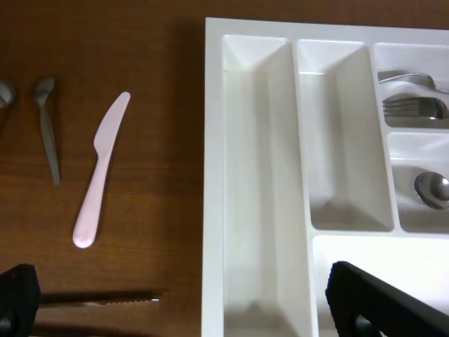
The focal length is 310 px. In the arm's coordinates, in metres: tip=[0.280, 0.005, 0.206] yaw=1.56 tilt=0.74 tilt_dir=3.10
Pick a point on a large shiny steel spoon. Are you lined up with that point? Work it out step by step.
Large shiny steel spoon: at (437, 192)
Going straight down, the gripper lands at: (176, 266)
Error right in the image ≈ 0.278 m
Error up in the image ≈ 0.077 m
Image right, in the arm's axes = (cos(yaw), sin(yaw)) = (cos(1.56), sin(1.56)) = (0.011, 1.000)
Image up, in the arm's axes = (-sin(yaw), cos(yaw)) = (-1.000, 0.011)
Move = error right × image right + error up × image up = 0.278 × (0.011, 1.000) + 0.077 × (-1.000, 0.011) = (-0.074, 0.279) m
Target = tip + move = (0.280, 0.005) + (-0.074, 0.279) = (0.206, 0.284) m
Length of the move = √((-0.074)² + 0.279²) = 0.289 m
Lined up (within 0.02 m)? 0.289 ≥ 0.02, so no
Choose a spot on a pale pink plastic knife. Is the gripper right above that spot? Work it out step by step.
Pale pink plastic knife: at (86, 225)
Going straight down, the gripper lands at: (176, 266)
Error right in the image ≈ -0.089 m
Error up in the image ≈ 0.038 m
Image right, in the arm's axes = (cos(yaw), sin(yaw)) = (cos(1.56), sin(1.56)) = (0.011, 1.000)
Image up, in the arm's axes = (-sin(yaw), cos(yaw)) = (-1.000, 0.011)
Move = error right × image right + error up × image up = -0.089 × (0.011, 1.000) + 0.038 × (-1.000, 0.011) = (-0.039, -0.089) m
Target = tip + move = (0.280, 0.005) + (-0.039, -0.089) = (0.241, -0.084) m
Length of the move = √((-0.039)² + (-0.089)²) = 0.097 m
Lined up (within 0.02 m)? 0.097 ≥ 0.02, so no
